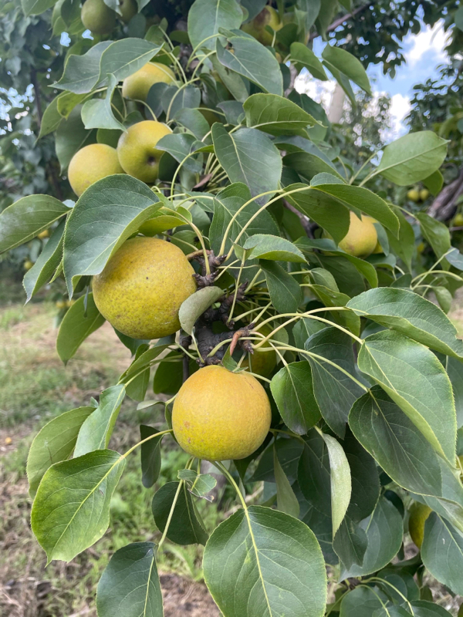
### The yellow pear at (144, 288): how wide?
~7.8 centimeters

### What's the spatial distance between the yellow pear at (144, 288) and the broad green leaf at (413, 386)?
~20.3 centimeters

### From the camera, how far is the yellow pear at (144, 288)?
~41.5 centimeters

